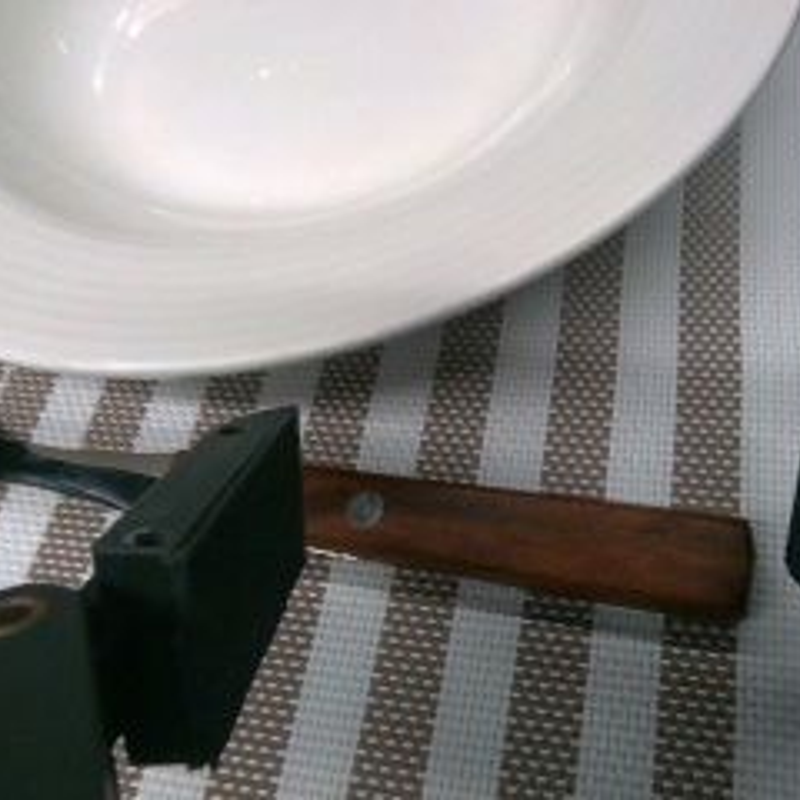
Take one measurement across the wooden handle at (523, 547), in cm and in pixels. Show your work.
True size: about 1.5 cm
Opposite edges: (518, 585), (532, 493)
Size in the image = sqrt((532 - 518)^2 + (585 - 493)^2) = 93 px
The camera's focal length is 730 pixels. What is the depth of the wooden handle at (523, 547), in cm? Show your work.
Distance from the camera = focal length * true size / size in the image = 730 * 1.5 / 93 = 11.8 cm
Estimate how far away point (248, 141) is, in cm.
16.5
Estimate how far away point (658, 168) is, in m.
0.113
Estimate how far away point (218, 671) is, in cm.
7.2
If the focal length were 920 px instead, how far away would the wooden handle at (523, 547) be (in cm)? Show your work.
Distance from the camera = focal length * true size / size in the image = 920 * 1.5 / 93 = 14.8 cm
